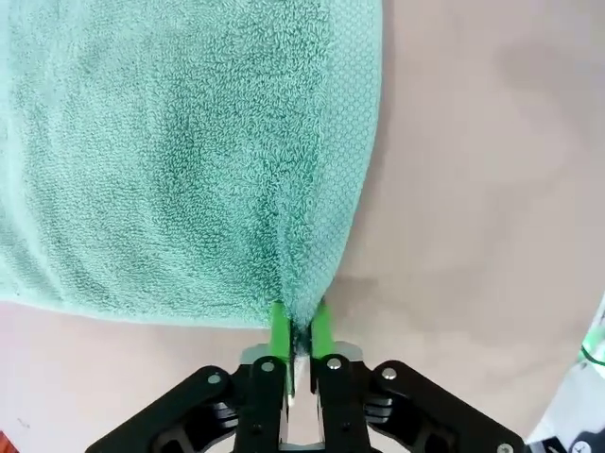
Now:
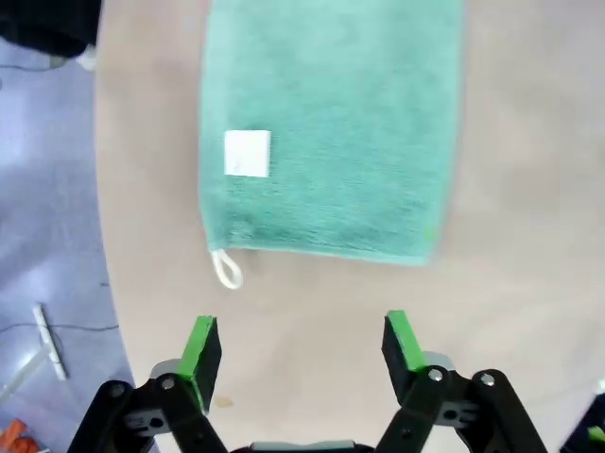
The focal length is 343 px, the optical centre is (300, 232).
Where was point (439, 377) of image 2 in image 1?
on the gripper
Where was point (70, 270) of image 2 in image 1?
hidden
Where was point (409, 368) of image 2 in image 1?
on the gripper
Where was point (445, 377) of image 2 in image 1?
on the gripper
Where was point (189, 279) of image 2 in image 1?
out of view
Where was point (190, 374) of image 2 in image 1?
on the gripper
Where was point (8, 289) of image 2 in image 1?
out of view
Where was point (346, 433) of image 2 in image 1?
out of view
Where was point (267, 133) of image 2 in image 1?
out of view
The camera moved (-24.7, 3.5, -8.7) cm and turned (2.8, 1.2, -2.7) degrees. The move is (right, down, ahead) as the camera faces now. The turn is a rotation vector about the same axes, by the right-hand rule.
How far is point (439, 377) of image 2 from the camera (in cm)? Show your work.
Same point in image 1: it moves with the camera, so can't triangulate
Estimated depth ≈ 9.6 cm
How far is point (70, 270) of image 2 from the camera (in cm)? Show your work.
Same point in image 1: hidden, so can't triangulate
Estimated depth ≈ 132.0 cm
